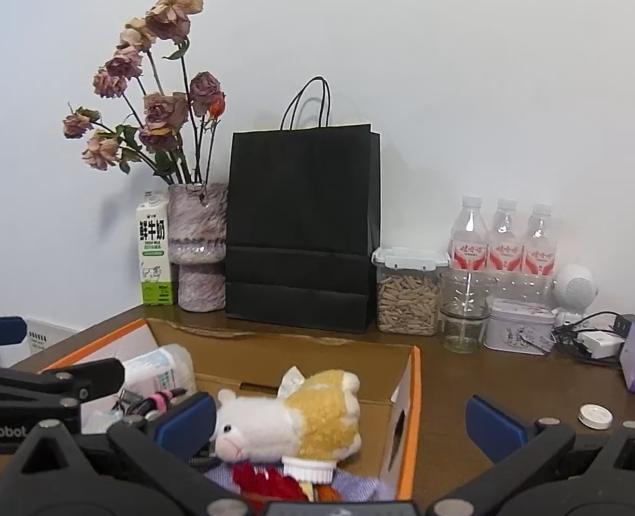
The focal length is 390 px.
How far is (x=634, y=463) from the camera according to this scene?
57 mm

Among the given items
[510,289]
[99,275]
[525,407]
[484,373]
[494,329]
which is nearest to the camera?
[525,407]

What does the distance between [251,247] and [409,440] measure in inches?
19.29

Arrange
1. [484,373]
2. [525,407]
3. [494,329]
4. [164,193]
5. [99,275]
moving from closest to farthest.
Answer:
[525,407] → [484,373] → [494,329] → [164,193] → [99,275]

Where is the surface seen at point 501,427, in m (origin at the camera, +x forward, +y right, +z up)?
(0.098, 0.055, -0.050)

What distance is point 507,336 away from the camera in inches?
20.47

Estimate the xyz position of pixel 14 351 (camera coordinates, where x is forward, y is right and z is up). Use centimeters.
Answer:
(118.3, -125.2, -33.1)

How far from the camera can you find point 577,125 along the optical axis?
551 mm

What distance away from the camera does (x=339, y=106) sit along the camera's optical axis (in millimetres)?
682

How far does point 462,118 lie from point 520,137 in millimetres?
109

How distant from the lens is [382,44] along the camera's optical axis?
2.097 feet

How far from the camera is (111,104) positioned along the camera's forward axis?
0.848m

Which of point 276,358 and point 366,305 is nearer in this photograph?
point 276,358

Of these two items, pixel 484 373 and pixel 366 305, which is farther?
pixel 366 305

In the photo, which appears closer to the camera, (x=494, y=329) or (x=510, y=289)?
(x=494, y=329)

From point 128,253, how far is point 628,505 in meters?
1.004

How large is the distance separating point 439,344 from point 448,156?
1.065ft

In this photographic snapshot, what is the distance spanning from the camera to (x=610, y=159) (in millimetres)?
538

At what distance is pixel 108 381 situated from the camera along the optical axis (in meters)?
0.168

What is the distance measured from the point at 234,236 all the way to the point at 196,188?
11.2 centimetres

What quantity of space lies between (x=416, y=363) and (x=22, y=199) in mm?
1351

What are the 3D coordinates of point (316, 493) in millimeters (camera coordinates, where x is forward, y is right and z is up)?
(240, -3, -168)

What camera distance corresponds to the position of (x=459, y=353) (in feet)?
1.696
